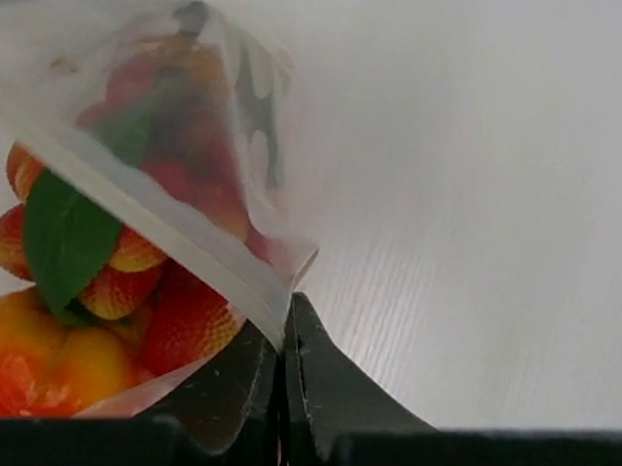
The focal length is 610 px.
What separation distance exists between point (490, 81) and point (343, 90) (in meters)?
0.097

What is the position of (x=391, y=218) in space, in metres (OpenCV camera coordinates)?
(0.050, -0.009, 0.383)

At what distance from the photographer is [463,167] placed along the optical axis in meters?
0.390

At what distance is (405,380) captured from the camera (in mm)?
385

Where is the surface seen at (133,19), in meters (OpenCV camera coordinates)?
(-0.105, -0.126, 0.351)

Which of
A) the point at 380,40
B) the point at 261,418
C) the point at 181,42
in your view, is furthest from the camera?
the point at 380,40

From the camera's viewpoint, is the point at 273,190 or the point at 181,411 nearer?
the point at 181,411

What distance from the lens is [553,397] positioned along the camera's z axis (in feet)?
1.308

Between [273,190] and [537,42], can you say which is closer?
[273,190]

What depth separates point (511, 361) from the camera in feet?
1.294

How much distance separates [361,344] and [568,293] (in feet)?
0.465

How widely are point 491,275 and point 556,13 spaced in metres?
0.179

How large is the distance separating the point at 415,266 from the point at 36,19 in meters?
0.270

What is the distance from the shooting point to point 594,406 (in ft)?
1.321

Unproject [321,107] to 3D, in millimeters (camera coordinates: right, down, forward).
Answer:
(7, -79, 377)

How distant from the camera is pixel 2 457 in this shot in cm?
3.2

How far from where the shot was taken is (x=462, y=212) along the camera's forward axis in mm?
390

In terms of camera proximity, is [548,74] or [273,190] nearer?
[273,190]

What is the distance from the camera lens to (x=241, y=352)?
10.4cm

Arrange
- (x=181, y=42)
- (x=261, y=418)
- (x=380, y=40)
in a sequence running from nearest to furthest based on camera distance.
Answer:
(x=261, y=418) → (x=181, y=42) → (x=380, y=40)

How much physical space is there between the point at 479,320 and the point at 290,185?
0.487ft

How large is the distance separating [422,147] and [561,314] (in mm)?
143

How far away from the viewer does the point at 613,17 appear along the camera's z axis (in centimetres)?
40.4
